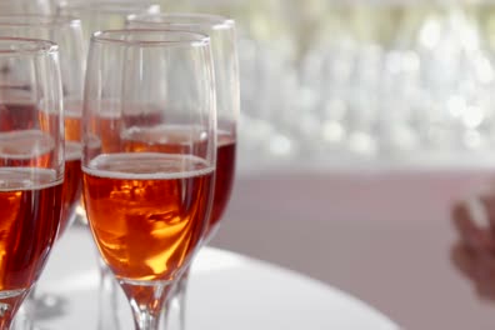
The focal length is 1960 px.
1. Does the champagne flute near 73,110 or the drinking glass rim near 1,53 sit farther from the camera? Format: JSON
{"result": "champagne flute"}
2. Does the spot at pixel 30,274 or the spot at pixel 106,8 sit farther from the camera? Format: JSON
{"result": "spot at pixel 106,8"}
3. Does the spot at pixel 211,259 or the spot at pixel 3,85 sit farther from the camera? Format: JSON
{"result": "spot at pixel 211,259"}
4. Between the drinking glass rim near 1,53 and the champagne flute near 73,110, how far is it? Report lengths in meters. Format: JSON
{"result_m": 0.135}
